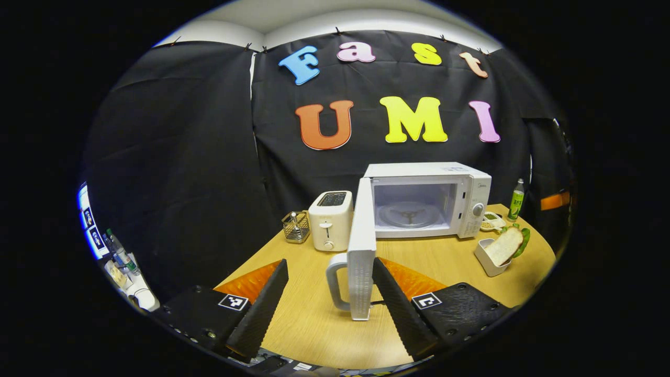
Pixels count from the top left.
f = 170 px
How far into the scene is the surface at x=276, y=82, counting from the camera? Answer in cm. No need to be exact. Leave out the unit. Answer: 74
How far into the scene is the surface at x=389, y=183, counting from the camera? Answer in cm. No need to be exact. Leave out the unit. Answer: 43
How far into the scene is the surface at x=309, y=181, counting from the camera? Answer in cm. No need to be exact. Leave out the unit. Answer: 84
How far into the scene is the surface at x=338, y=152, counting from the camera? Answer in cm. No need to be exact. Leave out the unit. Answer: 79
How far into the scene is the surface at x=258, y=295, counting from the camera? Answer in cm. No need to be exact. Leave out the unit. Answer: 8
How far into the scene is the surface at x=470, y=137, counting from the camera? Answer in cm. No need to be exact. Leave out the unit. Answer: 63
